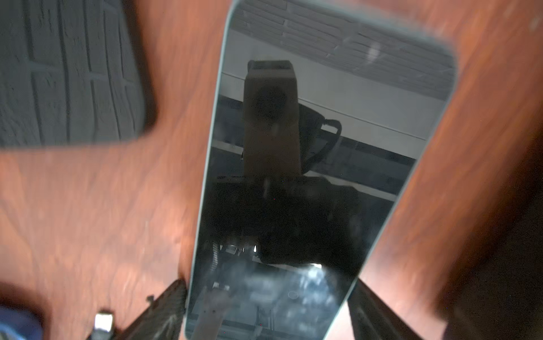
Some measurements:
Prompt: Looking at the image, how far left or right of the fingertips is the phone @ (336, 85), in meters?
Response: right 0.022

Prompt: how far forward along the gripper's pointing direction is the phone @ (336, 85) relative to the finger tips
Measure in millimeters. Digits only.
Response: 5

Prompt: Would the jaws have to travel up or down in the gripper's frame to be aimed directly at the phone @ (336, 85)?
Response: up

